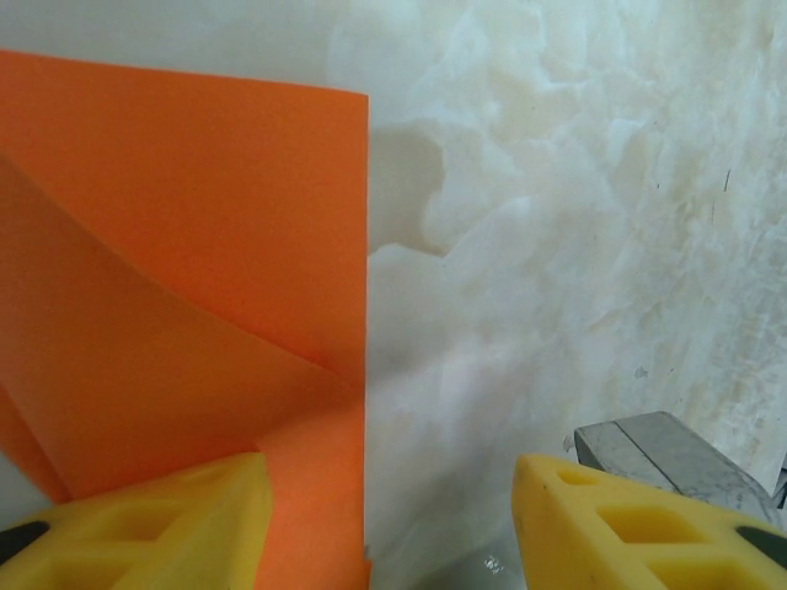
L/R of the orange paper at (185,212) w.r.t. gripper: Left.
